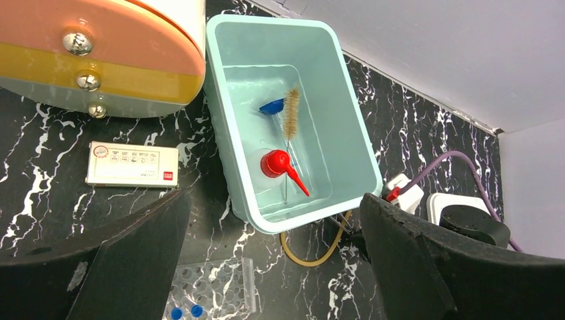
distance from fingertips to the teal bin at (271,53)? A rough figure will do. about 15 inches
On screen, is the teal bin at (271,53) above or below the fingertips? above
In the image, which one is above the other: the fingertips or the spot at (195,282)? the fingertips
